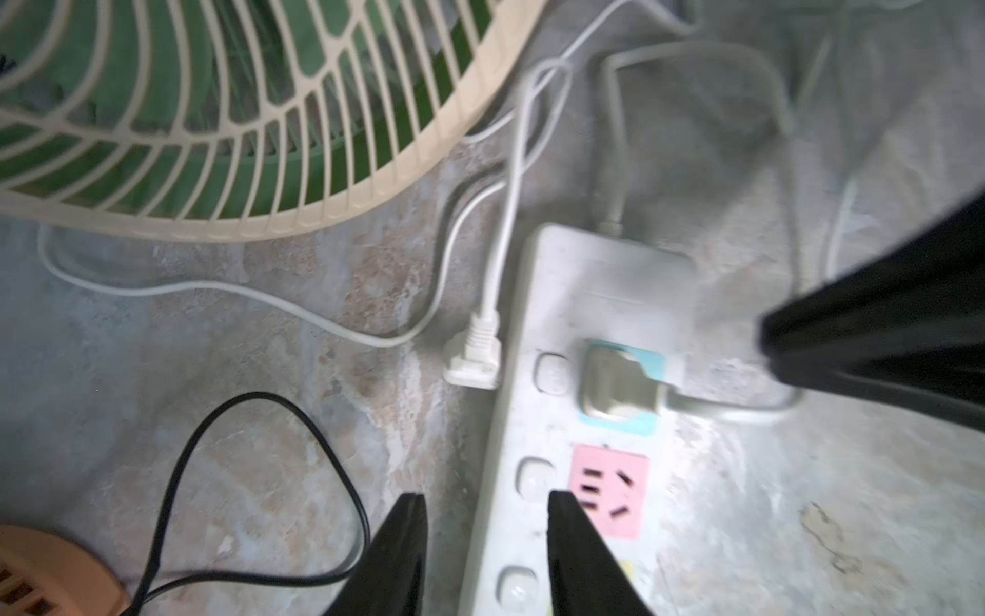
Prompt: What forward distance along the approach axis separates the fingertips from the white plug @ (x=473, y=351)? Round it.
Response: 6cm

Prompt: How should the TCP move, along its own three axes, to reach the power strip @ (x=607, y=291)? Round it.
Response: 5cm to the right, 3cm up, 7cm forward

